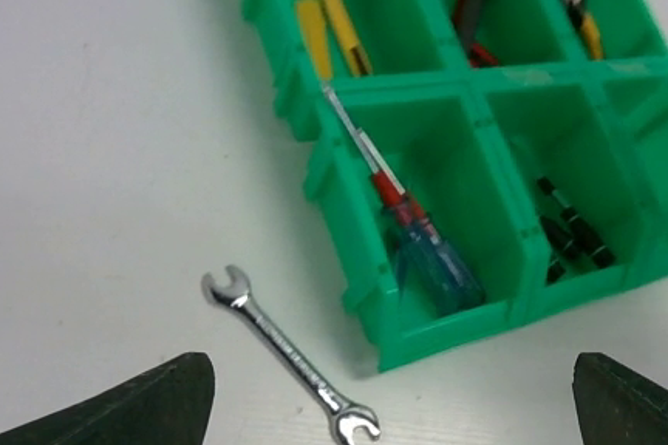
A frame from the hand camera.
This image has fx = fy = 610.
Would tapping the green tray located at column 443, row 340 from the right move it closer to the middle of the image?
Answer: Yes
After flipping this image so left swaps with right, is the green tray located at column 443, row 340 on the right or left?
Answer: Left
